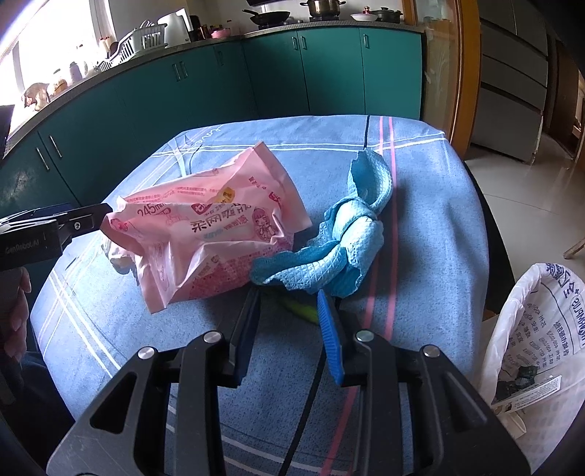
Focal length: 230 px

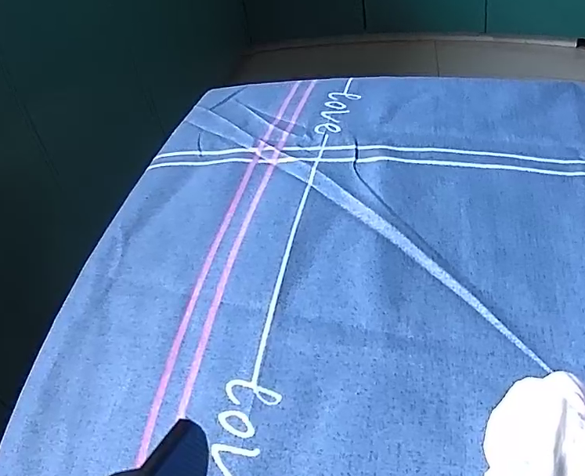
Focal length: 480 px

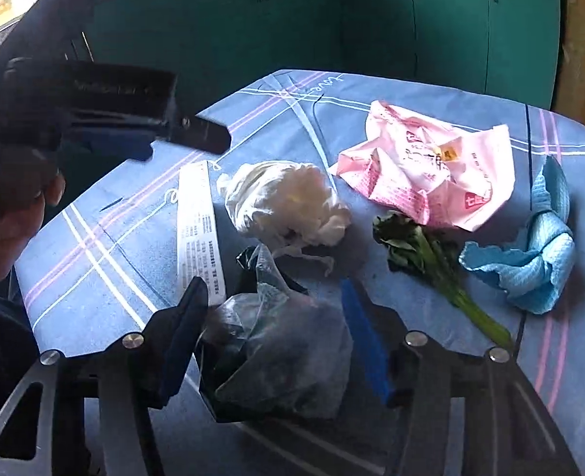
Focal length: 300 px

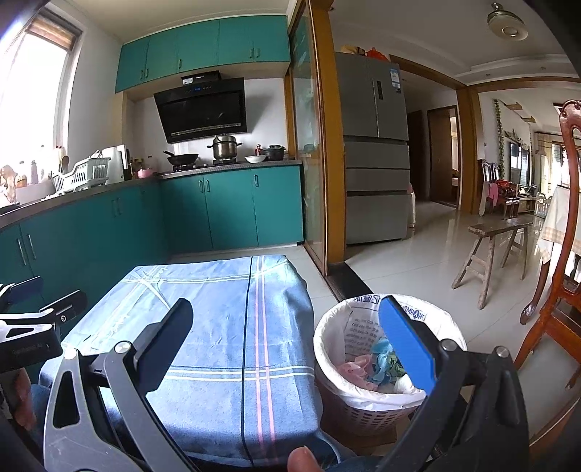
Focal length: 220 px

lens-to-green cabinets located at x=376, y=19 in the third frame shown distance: 1.273 m
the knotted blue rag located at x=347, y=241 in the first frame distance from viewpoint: 0.133 m
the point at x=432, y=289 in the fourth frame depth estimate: 1.194 m
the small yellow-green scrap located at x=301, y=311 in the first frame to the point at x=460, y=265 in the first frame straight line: 0.117 m
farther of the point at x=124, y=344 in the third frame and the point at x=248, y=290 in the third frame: the point at x=248, y=290 in the third frame
